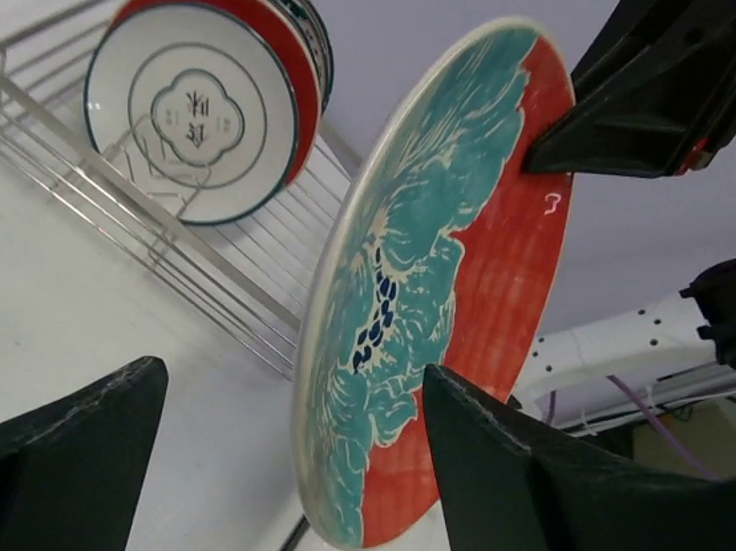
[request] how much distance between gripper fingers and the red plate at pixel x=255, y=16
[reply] Roughly 39.7 centimeters
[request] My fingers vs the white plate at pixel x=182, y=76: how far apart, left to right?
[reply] 11.4 centimeters to the left
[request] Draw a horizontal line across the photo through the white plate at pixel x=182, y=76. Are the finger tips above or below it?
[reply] Below
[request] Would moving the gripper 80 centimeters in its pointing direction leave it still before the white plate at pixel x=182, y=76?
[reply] Nope
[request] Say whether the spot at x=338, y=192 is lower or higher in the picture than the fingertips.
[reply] Higher
